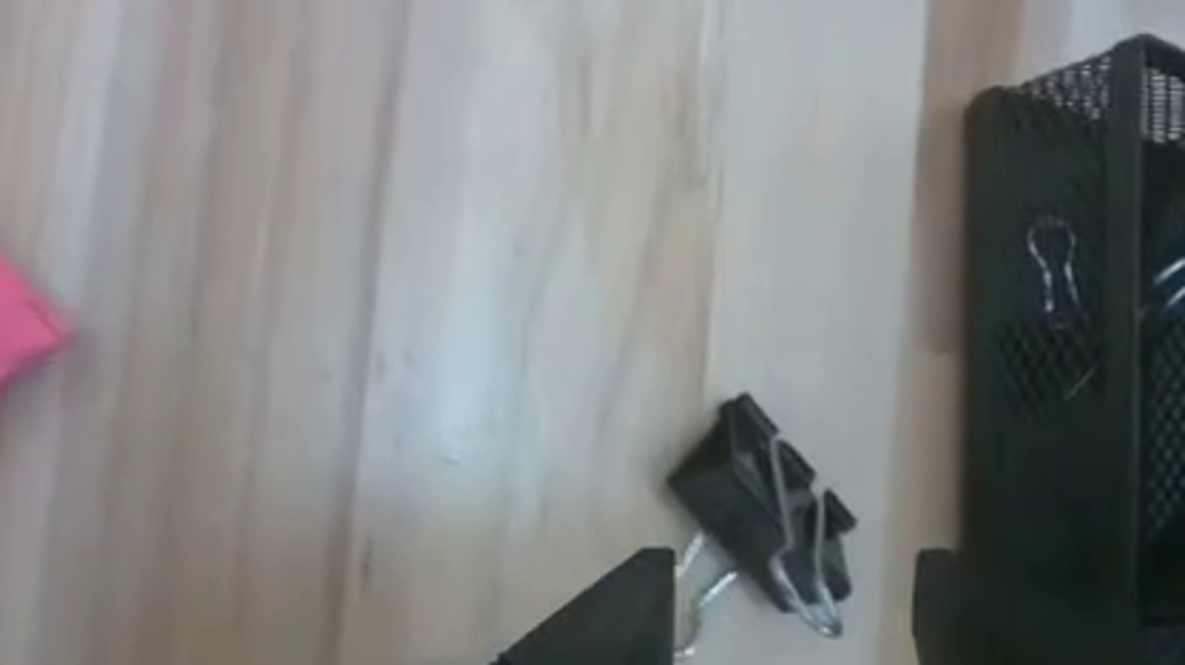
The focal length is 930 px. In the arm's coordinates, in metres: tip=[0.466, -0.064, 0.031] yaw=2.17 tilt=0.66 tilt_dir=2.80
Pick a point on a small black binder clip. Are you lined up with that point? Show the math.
Small black binder clip: at (765, 510)
Spot straight below the gripper: (628, 540)
Error right in the picture ≈ 0.016 m
Error up in the picture ≈ 0.005 m
Picture right, in the arm's axes = (cos(yaw), sin(yaw)) = (cos(2.17), sin(2.17)) = (-0.564, 0.826)
Picture up, in the arm's axes = (-sin(yaw), cos(yaw)) = (-0.826, -0.564)
Move = error right × picture right + error up × picture up = 0.016 × (-0.564, 0.826) + 0.005 × (-0.826, -0.564) = (-0.013, 0.010) m
Goal = tip + move = (0.466, -0.064) + (-0.013, 0.010) = (0.453, -0.054) m
Distance to move = √((-0.013)² + 0.010²) = 0.016 m
Lined up (within 0.02 m)? 0.016 < 0.02, so yes
